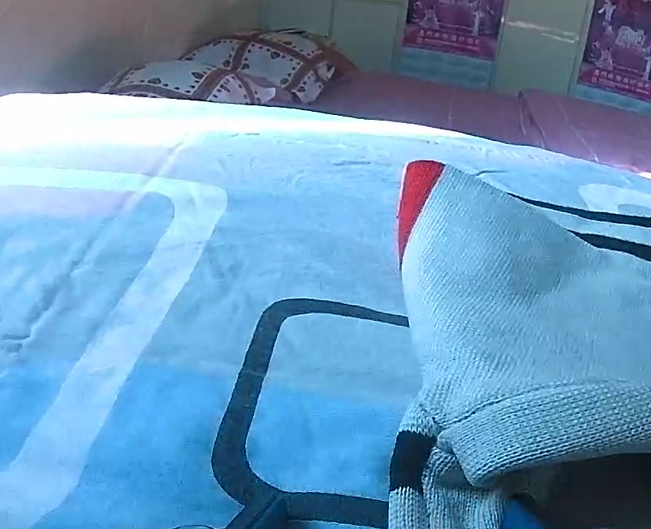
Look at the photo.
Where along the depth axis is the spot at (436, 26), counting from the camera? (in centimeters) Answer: ~234.0 centimeters
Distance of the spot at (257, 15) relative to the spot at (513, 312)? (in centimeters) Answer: ~235.8 centimeters
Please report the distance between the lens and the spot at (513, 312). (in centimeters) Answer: ~20.6 centimeters
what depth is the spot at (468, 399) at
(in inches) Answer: ~6.4 inches
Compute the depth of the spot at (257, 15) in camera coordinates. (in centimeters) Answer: ~229.7 centimeters
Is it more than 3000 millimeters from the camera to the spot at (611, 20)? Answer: No
